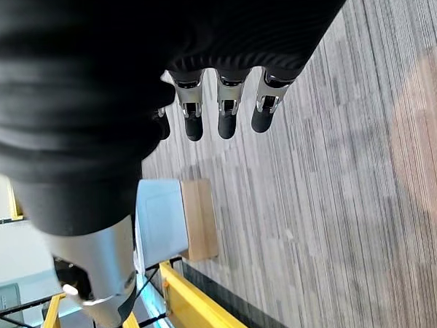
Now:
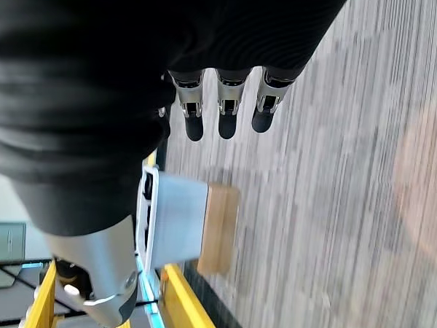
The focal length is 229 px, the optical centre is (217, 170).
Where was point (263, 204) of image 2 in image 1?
[228, 181]
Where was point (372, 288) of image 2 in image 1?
[313, 206]
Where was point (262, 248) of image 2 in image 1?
[237, 219]
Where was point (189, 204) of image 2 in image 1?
[167, 201]
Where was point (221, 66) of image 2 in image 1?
on the gripper
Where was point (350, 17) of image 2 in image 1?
hidden
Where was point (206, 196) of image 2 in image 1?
[180, 190]
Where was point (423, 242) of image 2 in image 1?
[330, 155]
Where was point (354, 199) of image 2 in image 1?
[283, 145]
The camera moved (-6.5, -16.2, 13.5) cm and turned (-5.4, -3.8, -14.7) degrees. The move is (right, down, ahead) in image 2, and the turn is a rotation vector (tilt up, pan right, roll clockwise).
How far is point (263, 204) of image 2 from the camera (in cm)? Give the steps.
Match in image 1: (228, 181)
Lens distortion: small
With the camera's turn undone = (228, 181) rotated by (5.4, 3.8, 14.7) degrees = (243, 164)
Disparity in y = 164 - 204 = -40 px
Pixels from centre = 164 - 170 = -6 px
Depth = (focal length · move down - pixels from centre · move ahead) / disparity = (229 · (-16.2) - (-6) · 13.5) / (-40) = (-3709.8 - (-81)) / (-40) = -3628.8 / (-40) = 90.7 cm
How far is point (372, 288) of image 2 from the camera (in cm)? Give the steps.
Match in image 1: (313, 206)
Lens distortion: small
With the camera's turn undone = (313, 206) rotated by (5.4, 3.8, 14.7) degrees = (320, 210)
Disparity in y = 210 - 288 = -78 px
Pixels from centre = 210 - 170 = 40 px
Depth = (focal length · move down - pixels from centre · move ahead) / disparity = (229 · (-16.2) - 40 · 13.5) / (-78) = (-3709.8 - 540) / (-78) = -4249.8 / (-78) = 54.5 cm
